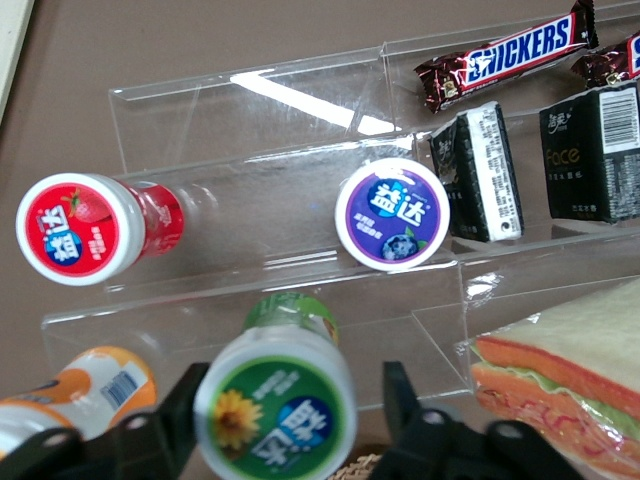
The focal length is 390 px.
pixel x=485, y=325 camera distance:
35 cm.
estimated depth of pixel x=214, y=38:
34 cm.
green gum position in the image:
x=277, y=411
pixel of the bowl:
Not in view.
